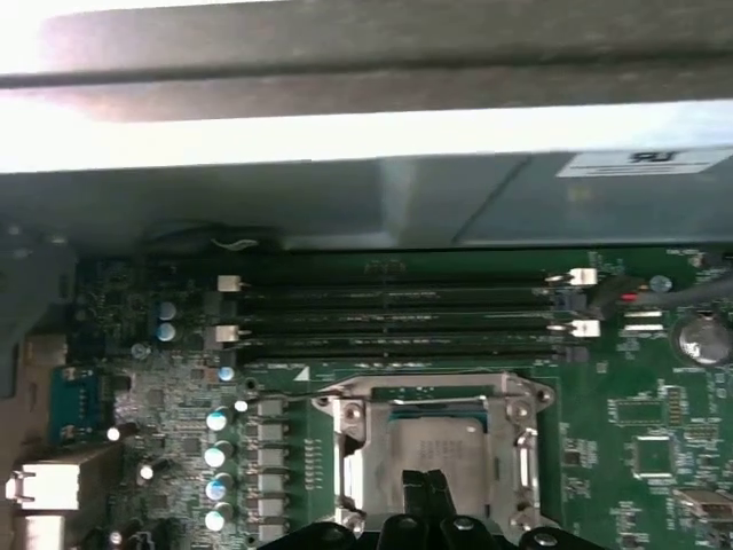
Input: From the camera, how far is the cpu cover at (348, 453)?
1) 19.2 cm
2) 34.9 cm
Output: 1)
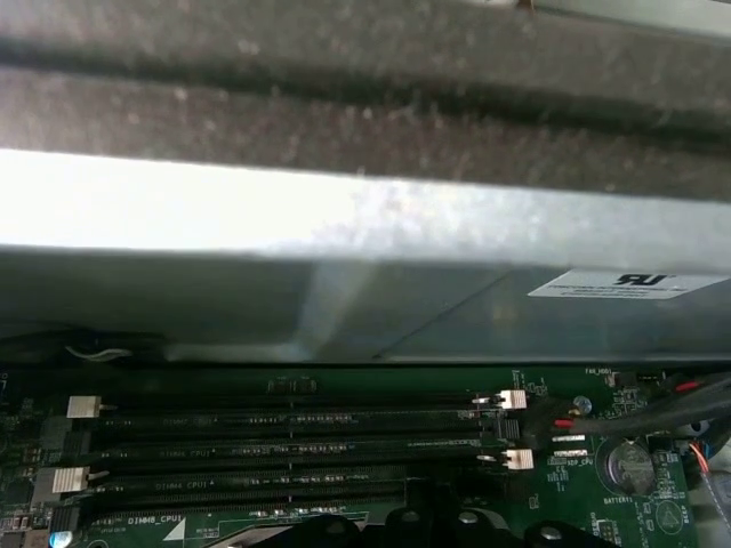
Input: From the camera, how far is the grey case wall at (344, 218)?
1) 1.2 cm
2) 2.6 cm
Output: 2)
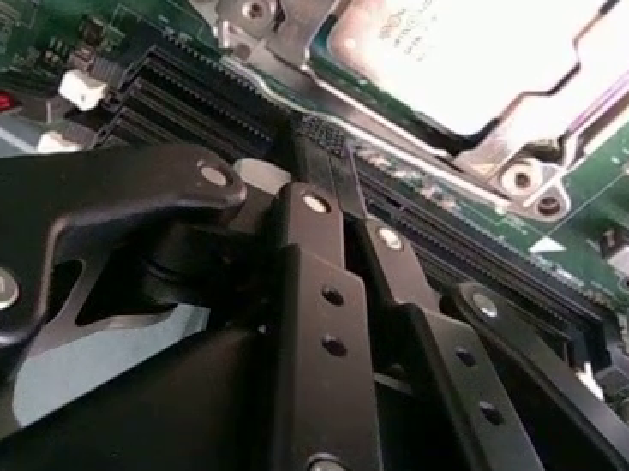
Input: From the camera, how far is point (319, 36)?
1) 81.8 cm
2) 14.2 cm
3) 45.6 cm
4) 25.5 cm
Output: 2)
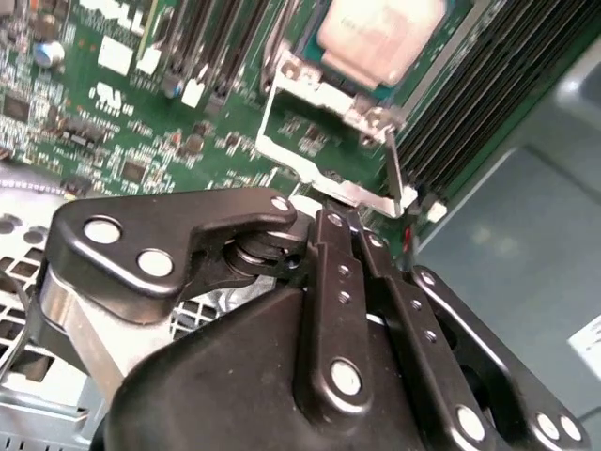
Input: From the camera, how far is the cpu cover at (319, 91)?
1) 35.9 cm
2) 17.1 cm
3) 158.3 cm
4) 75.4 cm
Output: 2)
